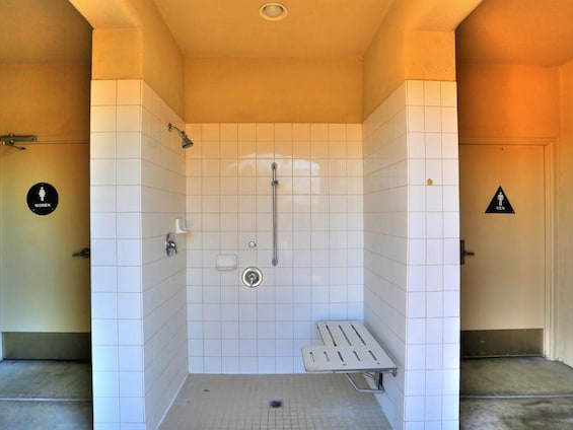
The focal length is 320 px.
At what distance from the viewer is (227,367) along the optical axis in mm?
2503

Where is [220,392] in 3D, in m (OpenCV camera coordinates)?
(-0.47, 1.27, 2.25)

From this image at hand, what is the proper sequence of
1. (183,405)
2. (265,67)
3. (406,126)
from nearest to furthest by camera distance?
(406,126) < (183,405) < (265,67)

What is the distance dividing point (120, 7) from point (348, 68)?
5.46ft

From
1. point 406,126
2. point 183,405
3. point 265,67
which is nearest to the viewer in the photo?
point 406,126

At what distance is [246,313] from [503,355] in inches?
91.4

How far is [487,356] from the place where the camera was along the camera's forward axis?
9.49 ft

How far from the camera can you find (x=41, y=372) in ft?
8.22

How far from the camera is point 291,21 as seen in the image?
2063 mm

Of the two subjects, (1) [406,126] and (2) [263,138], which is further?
(2) [263,138]

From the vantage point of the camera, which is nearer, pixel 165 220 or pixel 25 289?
pixel 165 220

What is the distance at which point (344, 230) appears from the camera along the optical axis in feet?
8.37

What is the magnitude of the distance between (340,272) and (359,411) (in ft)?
3.09

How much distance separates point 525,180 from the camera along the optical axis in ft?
9.47

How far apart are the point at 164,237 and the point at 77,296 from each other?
1.38m

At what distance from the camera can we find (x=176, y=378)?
223 centimetres

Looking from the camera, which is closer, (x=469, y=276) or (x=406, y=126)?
(x=406, y=126)

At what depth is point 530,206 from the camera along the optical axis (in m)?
2.89

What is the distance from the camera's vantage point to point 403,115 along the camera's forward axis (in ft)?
5.85

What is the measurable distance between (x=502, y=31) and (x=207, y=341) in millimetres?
3107

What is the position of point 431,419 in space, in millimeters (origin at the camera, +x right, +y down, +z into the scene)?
(784, 1109, 1755)

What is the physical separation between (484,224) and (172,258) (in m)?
2.65

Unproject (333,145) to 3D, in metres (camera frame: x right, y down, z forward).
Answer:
(0.37, -0.55, 2.55)
